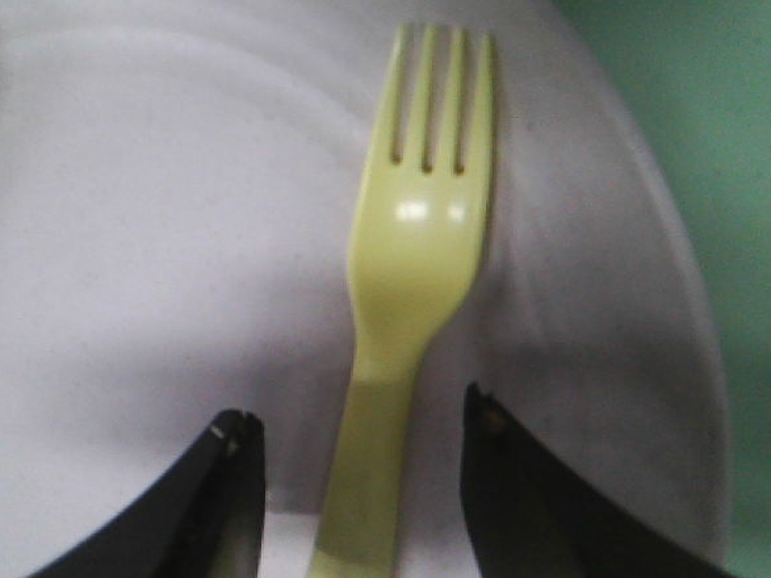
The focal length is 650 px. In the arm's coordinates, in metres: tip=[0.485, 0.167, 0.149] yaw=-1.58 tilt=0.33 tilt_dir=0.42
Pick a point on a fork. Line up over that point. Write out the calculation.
Fork: pixel (424, 193)
Spot straight below the gripper: (369, 437)
Offset right in the picture: about 0.012 m
Offset up in the picture: about 0.046 m
Picture right, in the arm's axes = (cos(yaw), sin(yaw)) = (cos(-1.58), sin(-1.58)) = (-0.009, -1.000)
Picture up, in the arm's axes = (-sin(yaw), cos(yaw)) = (1.000, -0.009)
Move = offset right * picture right + offset up * picture up = 0.012 * (-0.009, -1.000) + 0.046 * (1.000, -0.009) = (0.046, -0.012) m
Goal = tip + move = (0.485, 0.167) + (0.046, -0.012) = (0.531, 0.155) m
Length of the move = sqrt(0.046^2 + (-0.012)^2) = 0.048 m
Lined up to begin with (within 0.02 m)? 0.048 >= 0.02, so no
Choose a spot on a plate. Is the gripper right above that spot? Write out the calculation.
Plate: pixel (154, 139)
Spot straight below the gripper: (369, 437)
Offset right in the picture: about -0.045 m
Offset up in the picture: about 0.060 m
Picture right, in the arm's axes = (cos(yaw), sin(yaw)) = (cos(-1.58), sin(-1.58)) = (-0.009, -1.000)
Picture up, in the arm's axes = (-sin(yaw), cos(yaw)) = (1.000, -0.009)
Move = offset right * picture right + offset up * picture up = -0.045 * (-0.009, -1.000) + 0.060 * (1.000, -0.009) = (0.060, 0.044) m
Goal = tip + move = (0.485, 0.167) + (0.060, 0.044) = (0.545, 0.211) m
Length of the move = sqrt(0.060^2 + 0.044^2) = 0.074 m
Lined up (within 0.02 m)? 0.074 >= 0.02, so no
